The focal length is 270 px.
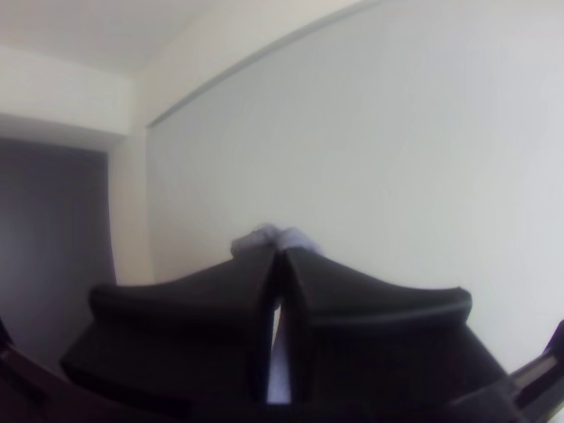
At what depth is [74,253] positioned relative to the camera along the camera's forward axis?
3.971ft

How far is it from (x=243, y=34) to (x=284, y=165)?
50.6 cm

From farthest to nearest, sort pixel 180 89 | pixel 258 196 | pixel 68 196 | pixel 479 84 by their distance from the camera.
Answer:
pixel 68 196 → pixel 180 89 → pixel 258 196 → pixel 479 84

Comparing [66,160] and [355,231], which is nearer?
[355,231]

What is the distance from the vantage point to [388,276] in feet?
1.836

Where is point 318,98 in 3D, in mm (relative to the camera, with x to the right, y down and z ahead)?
(94, -287, 641)

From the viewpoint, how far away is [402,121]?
53.0cm

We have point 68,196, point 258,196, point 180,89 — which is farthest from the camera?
point 68,196

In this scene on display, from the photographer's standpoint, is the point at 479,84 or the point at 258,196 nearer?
the point at 479,84

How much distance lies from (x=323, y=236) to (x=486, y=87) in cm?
52.5

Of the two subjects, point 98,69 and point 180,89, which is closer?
point 180,89

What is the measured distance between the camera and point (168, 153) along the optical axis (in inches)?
40.17

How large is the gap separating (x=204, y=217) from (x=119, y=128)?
2.799ft

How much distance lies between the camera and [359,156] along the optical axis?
592 millimetres

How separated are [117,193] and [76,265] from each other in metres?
0.510

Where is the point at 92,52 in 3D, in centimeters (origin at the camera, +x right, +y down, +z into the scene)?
(-99.3, -78.2, 95.0)

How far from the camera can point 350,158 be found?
0.604m

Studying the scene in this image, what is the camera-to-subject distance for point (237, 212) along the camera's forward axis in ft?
2.635

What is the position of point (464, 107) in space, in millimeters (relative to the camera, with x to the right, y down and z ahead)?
(394, -209, 447)

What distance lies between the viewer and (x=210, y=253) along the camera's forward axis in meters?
0.883

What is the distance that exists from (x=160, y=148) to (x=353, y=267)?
36.22 inches

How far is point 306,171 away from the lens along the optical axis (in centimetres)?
67.1

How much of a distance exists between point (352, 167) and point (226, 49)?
0.630 metres
